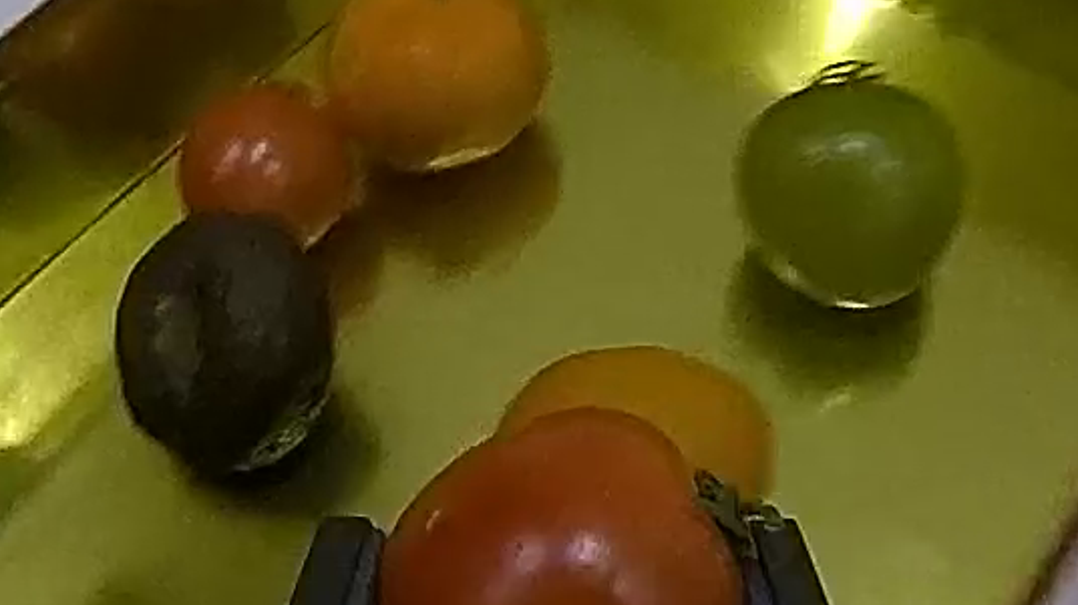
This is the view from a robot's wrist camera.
In the camera's view, which way would the small red tomato at column 268, row 159 need to slide to line up with the green fruit at column 851, row 179: right or left? Answer in JSON.
=> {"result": "right"}
Setting something down next to the green fruit at column 851, row 179 but not between the green fruit at column 851, row 179 and the small red tomato at column 268, row 159, which side of the green fruit at column 851, row 179 should it go, right or left? Answer in JSON.
=> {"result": "right"}
Suppose the picture is drawn on a screen starting at its bottom row. Which shows up first, the green fruit at column 851, row 179 or the dark fruit at column 228, row 340? Answer in JSON.
=> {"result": "the dark fruit"}
Moving the dark fruit at column 228, row 340 which way, left or right, would make it more off-centre in the picture? Answer in JSON.
=> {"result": "left"}
